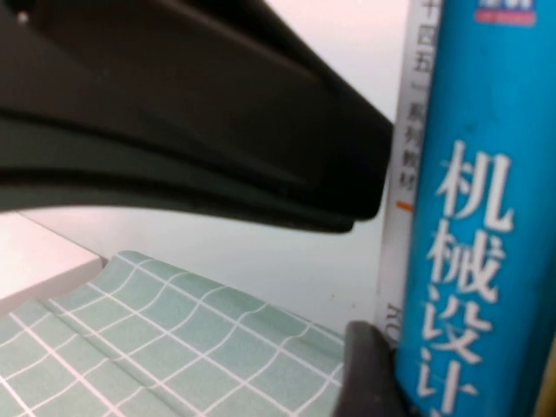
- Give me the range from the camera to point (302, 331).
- Approximately 40.9cm.
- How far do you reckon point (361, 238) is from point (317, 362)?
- The distance is about 9.6cm.
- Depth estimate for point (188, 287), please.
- It's roughly 47.3cm from the lens.
